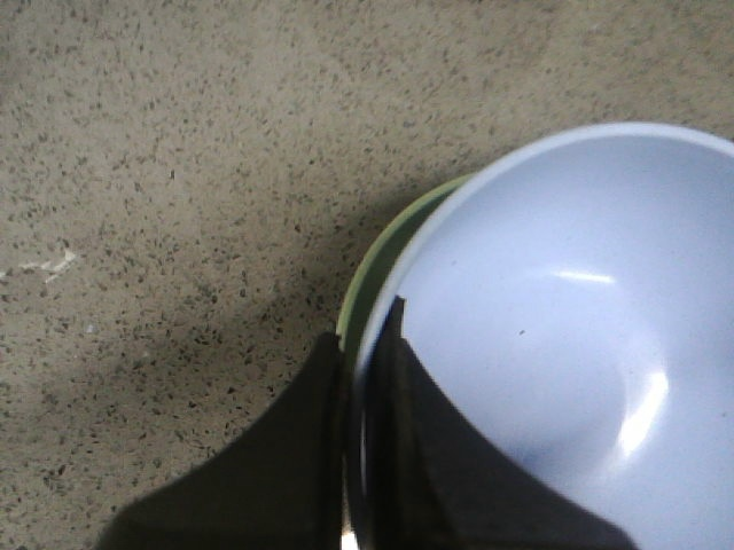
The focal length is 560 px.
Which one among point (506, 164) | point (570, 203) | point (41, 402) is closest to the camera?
point (506, 164)

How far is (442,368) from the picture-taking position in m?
0.15

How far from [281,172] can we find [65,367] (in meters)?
0.10

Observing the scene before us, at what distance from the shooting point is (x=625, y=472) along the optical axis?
165 millimetres

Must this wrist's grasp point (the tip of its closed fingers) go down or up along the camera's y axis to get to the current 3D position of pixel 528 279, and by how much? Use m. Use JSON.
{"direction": "up", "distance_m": 0.025}

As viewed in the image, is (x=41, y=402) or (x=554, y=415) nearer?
(x=554, y=415)

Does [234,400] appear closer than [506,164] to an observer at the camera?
No

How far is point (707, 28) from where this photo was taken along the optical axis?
0.28m

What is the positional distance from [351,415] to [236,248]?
0.12 m

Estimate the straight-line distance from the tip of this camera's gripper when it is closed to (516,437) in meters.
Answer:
0.07

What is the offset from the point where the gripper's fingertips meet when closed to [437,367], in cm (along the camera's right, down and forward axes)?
(2.0, -0.1, 3.9)

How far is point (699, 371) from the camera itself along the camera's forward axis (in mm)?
166

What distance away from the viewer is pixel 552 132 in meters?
0.25

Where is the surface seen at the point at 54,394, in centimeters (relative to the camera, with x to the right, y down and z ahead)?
(-10.5, 4.8, 19.1)

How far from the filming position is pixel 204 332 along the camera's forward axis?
204 mm

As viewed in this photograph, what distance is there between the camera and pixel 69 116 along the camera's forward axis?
218mm

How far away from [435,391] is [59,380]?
6.09 inches

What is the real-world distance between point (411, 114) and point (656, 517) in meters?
0.17

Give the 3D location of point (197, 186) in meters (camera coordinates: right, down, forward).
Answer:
(-0.065, -0.025, 0.218)

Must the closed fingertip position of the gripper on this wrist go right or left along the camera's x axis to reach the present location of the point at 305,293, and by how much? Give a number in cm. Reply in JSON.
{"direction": "left", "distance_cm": 2.3}

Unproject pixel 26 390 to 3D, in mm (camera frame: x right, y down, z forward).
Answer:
(-113, 46, 190)

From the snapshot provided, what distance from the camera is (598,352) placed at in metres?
0.17

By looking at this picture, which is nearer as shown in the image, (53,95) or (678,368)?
(678,368)

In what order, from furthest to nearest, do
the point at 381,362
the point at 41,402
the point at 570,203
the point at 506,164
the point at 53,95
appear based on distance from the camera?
the point at 53,95 > the point at 41,402 > the point at 570,203 > the point at 506,164 > the point at 381,362

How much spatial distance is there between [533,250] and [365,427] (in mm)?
77

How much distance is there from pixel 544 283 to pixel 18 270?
0.579 feet

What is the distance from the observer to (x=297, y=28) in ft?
0.80
